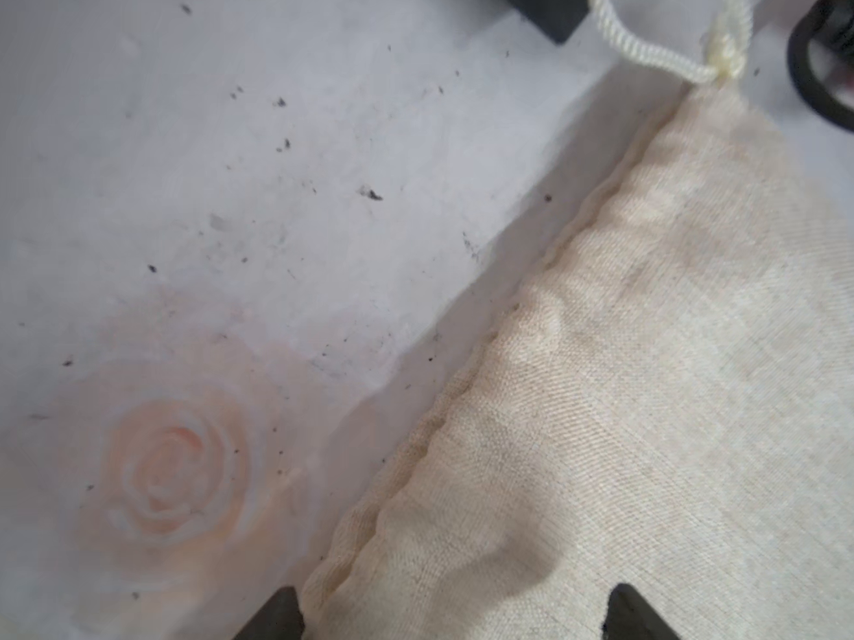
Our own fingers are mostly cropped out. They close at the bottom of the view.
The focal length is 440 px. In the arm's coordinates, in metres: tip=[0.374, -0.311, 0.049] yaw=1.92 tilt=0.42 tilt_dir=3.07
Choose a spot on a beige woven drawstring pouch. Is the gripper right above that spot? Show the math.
Beige woven drawstring pouch: at (709, 429)
Where the gripper would land: (450, 579)
Offset right in the picture ≈ 0.068 m
Offset up in the picture ≈ 0.033 m
Picture right, in the arm's axes = (cos(yaw), sin(yaw)) = (cos(1.92), sin(1.92)) = (-0.342, 0.940)
Picture up, in the arm's axes = (-sin(yaw), cos(yaw)) = (-0.940, -0.342)
Move = offset right * picture right + offset up * picture up = 0.068 * (-0.342, 0.940) + 0.033 * (-0.940, -0.342) = (-0.054, 0.053) m
Goal = tip + move = (0.374, -0.311) + (-0.054, 0.053) = (0.320, -0.258) m
Length of the move = sqrt((-0.054)^2 + 0.053^2) = 0.076 m
Lined up (within 0.02 m)? 0.076 >= 0.02, so no
